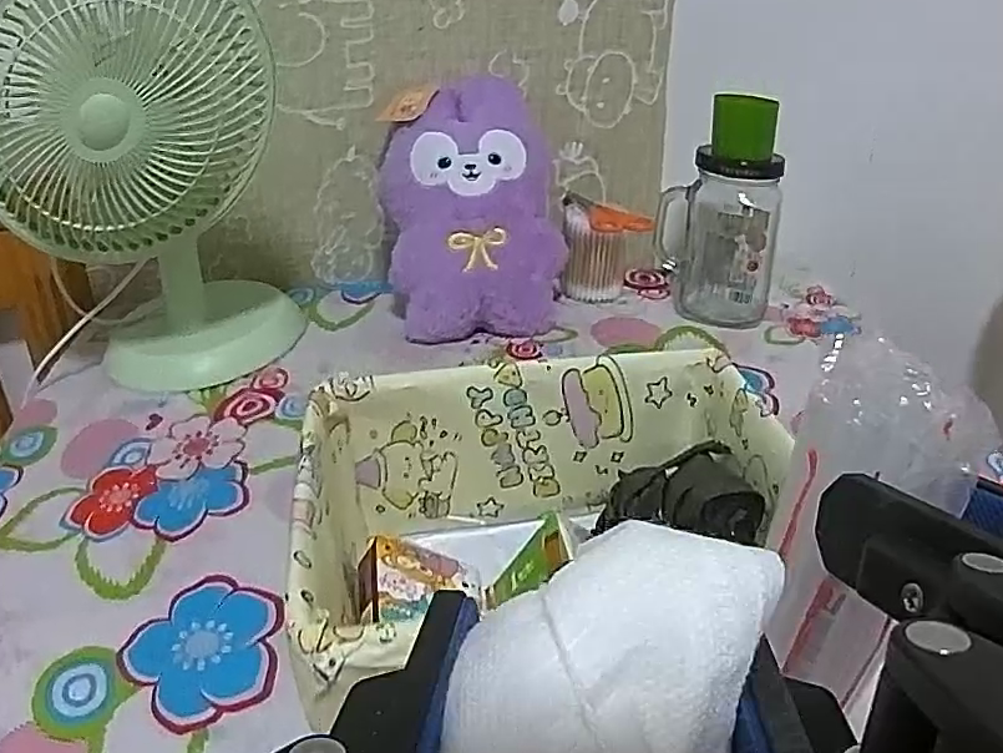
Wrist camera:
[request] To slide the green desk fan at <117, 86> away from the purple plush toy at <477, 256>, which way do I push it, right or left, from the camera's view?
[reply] left
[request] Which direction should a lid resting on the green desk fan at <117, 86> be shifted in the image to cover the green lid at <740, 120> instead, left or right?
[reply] right
